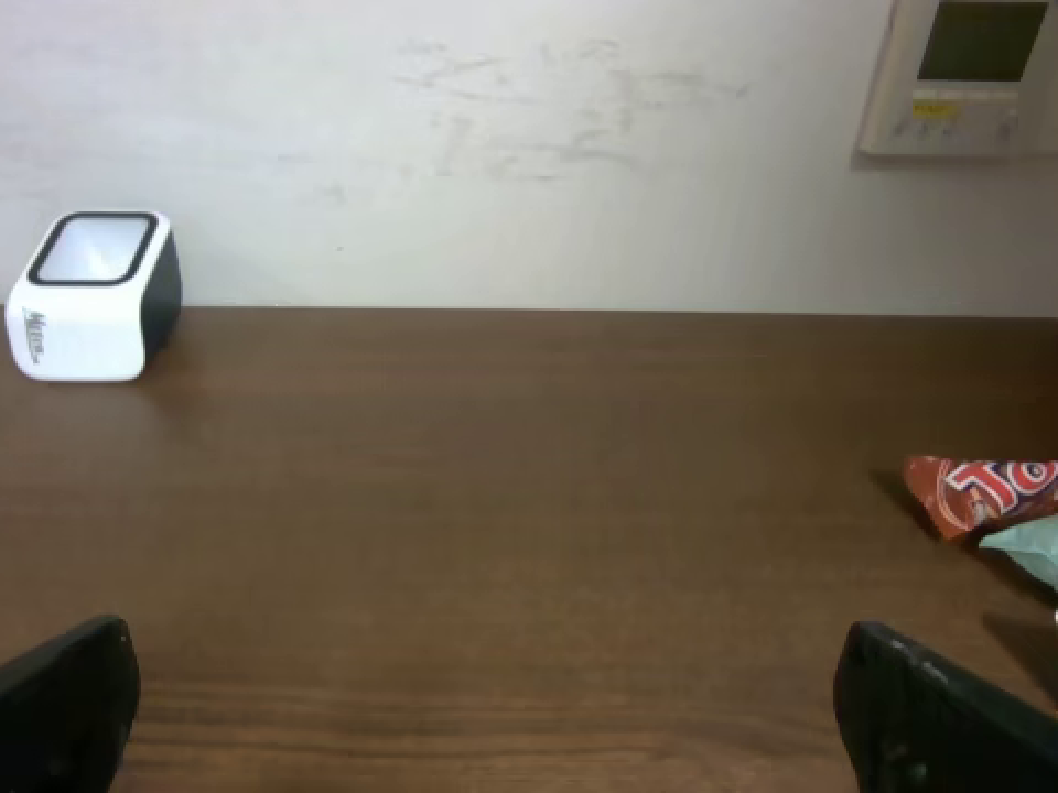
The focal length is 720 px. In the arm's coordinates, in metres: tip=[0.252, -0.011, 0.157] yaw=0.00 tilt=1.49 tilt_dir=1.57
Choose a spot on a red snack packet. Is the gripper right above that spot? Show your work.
Red snack packet: pixel (981, 494)
Where the gripper would land: below the image
Error right in the image: about 0.260 m
Error up in the image: about 0.231 m
Image right, in the arm's axes = (cos(yaw), sin(yaw)) = (cos(0.00), sin(0.00)) = (1.000, 0.000)
Image up, in the arm's axes = (-sin(yaw), cos(yaw)) = (0.000, 1.000)
Move = error right * image right + error up * image up = 0.260 * (1.000, 0.000) + 0.231 * (0.000, 1.000) = (0.260, 0.231) m
Target = tip + move = (0.252, -0.011) + (0.260, 0.231) = (0.512, 0.220) m
Length of the move = sqrt(0.260^2 + 0.231^2) = 0.348 m
Lined up (within 0.02 m)? 0.348 >= 0.02, so no
